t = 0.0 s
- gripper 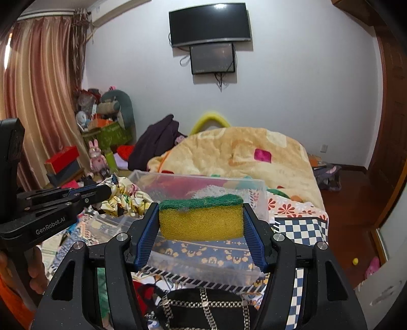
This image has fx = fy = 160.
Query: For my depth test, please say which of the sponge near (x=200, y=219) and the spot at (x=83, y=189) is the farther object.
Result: spot at (x=83, y=189)
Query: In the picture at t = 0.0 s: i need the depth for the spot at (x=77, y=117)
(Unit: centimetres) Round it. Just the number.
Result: 142
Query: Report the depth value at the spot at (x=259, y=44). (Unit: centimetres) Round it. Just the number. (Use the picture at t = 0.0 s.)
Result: 101
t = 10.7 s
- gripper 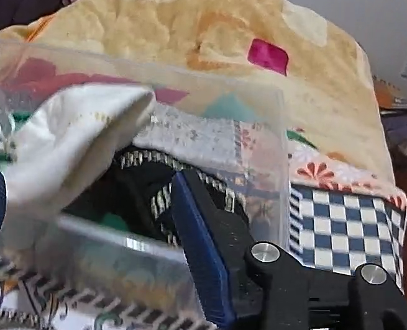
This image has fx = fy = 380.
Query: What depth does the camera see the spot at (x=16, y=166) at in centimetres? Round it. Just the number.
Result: 16
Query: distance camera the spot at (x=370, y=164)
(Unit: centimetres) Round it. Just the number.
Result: 60
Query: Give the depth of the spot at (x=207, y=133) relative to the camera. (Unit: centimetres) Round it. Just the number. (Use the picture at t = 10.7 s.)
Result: 31
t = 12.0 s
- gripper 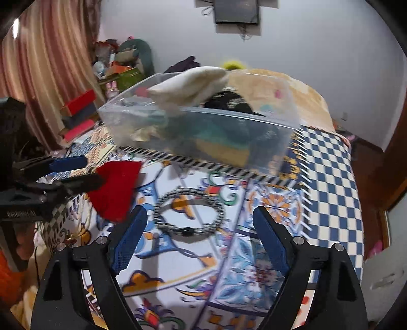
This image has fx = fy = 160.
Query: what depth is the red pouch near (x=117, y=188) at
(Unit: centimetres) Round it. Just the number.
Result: 16
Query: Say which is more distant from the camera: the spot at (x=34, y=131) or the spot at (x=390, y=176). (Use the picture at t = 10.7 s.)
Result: spot at (x=390, y=176)
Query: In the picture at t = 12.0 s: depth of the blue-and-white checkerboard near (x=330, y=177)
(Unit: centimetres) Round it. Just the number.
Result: 15
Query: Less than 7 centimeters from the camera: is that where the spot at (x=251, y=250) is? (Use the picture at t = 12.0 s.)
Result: No.
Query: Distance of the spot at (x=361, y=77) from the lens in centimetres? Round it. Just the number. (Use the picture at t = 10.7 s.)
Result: 77
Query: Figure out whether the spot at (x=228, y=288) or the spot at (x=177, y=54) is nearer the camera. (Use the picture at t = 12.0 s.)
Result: spot at (x=228, y=288)
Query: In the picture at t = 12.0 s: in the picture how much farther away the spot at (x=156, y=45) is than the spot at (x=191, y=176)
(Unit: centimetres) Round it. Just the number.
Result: 112
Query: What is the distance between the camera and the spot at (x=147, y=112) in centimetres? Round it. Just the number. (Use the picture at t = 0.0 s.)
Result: 162
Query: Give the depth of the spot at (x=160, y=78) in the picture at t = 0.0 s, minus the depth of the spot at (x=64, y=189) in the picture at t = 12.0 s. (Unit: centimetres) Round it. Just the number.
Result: 129
